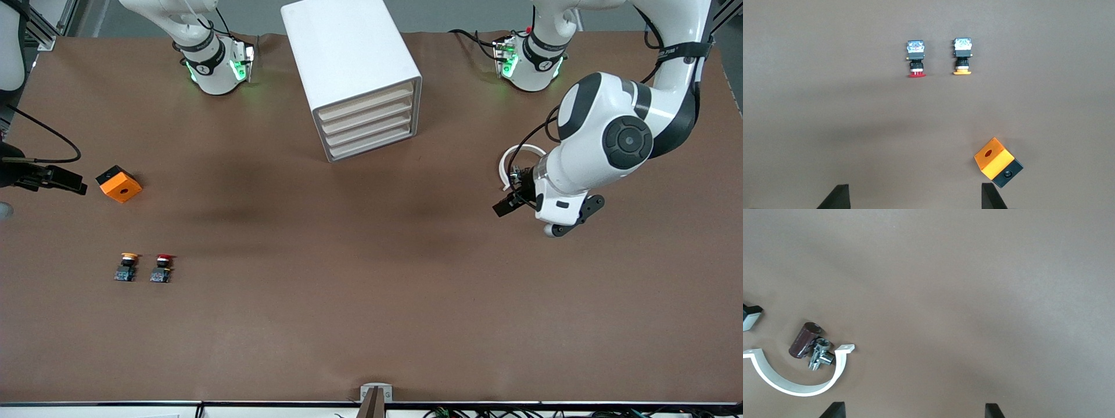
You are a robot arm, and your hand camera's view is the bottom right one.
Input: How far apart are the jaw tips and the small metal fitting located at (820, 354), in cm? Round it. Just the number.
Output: 30
